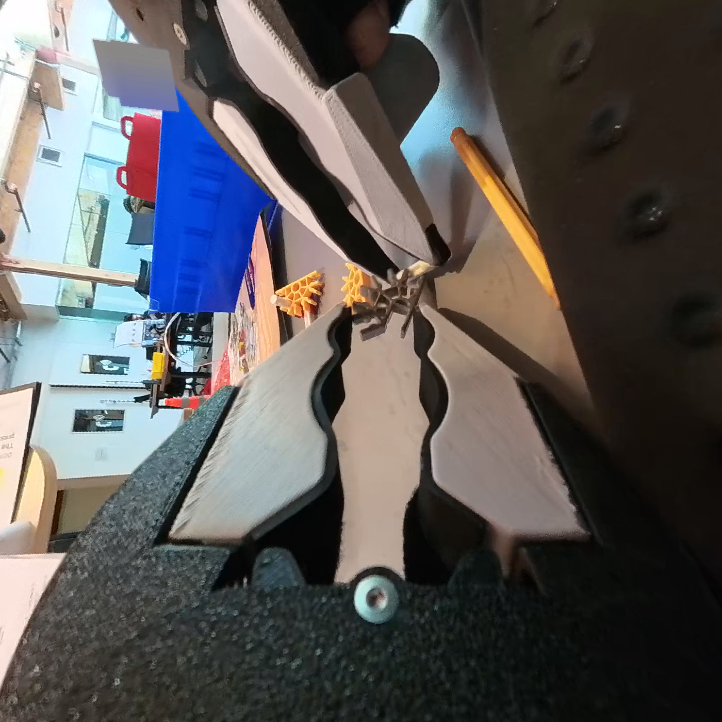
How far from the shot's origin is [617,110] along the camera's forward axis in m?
0.07

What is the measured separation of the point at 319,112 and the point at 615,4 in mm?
76

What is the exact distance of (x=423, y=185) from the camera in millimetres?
166

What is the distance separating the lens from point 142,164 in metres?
2.23

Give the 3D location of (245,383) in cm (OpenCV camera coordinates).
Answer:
(-2.8, 0.5, 9.8)

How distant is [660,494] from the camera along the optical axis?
67 millimetres

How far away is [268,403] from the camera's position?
9.1cm

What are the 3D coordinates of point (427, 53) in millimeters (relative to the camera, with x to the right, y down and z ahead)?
(24, -110, 135)

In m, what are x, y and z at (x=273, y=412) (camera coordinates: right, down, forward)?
(-0.019, 0.011, 0.088)

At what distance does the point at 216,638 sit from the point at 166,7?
0.17 meters

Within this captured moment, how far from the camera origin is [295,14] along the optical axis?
0.324 ft

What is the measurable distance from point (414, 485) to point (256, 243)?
11.56 inches

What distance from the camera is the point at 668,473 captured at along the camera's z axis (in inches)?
2.57

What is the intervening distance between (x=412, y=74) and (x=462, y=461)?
5.22 inches

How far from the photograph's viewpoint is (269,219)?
403 mm

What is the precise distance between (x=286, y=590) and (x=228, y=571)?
0.48 inches

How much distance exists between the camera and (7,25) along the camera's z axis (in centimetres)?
515.4

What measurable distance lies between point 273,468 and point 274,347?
9.53 inches
